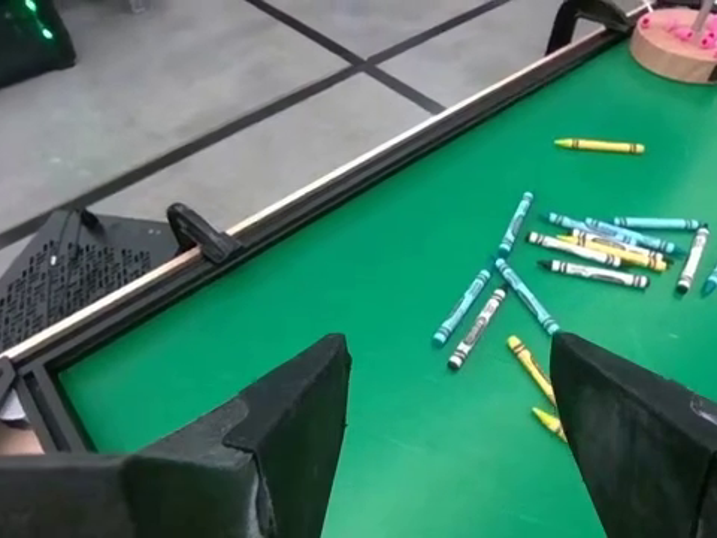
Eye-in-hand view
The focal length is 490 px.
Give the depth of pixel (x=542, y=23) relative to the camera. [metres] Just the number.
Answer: 1.98
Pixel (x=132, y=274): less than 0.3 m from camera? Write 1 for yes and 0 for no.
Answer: 0
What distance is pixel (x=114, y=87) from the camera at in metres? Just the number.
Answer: 1.74
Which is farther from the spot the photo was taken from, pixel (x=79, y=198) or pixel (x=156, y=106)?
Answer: pixel (x=156, y=106)
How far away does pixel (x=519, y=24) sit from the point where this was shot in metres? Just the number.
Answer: 1.98
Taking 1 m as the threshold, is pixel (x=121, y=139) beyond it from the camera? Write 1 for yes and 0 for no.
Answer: 1
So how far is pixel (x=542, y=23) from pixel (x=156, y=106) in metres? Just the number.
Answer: 1.57
